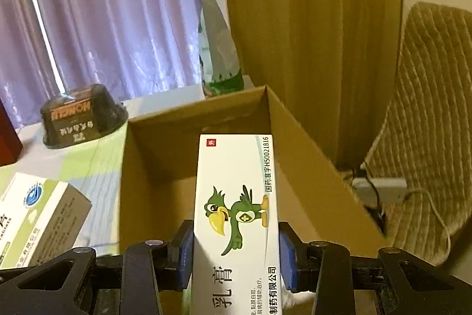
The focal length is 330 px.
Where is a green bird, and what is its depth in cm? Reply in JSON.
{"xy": [243, 212], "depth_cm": 13.5}
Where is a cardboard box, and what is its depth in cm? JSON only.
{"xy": [38, 216], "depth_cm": 16.7}
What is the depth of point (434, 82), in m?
0.665
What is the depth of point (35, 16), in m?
1.306
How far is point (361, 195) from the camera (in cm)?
81.6
